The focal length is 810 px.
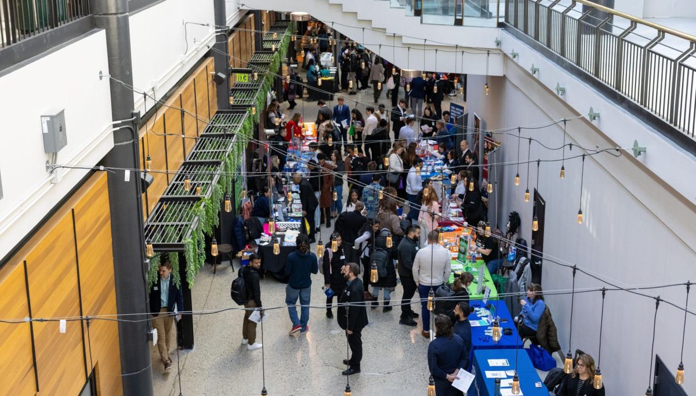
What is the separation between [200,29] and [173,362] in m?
5.20

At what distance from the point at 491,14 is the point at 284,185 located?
5.25m

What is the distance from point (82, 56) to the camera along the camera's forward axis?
7.35m

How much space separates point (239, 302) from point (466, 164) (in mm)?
6930

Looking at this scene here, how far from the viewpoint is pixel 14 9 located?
6.31 m

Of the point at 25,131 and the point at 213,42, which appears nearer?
the point at 25,131

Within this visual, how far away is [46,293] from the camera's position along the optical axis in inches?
271

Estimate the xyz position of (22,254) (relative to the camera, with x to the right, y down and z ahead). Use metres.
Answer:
(-2.58, 0.45, 6.44)

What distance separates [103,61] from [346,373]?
16.9 ft

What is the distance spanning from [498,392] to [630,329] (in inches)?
64.8

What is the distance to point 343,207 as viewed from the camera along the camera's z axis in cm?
1670

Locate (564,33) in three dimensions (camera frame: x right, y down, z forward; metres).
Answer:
(3.12, -2.37, 11.70)

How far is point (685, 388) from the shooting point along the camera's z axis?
768 cm

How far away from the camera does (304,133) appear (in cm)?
1973

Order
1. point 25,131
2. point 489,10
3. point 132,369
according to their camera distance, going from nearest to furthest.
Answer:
point 25,131
point 132,369
point 489,10

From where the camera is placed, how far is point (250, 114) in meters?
14.7

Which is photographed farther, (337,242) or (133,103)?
(337,242)

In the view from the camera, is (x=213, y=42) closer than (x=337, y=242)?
No

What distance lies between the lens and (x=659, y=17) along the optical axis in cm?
1568

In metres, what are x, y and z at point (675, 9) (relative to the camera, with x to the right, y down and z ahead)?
(6.33, -3.65, 15.69)

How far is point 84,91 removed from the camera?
7.43 meters

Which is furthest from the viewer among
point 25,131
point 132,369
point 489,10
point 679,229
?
point 489,10

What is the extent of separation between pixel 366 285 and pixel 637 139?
5.77 meters
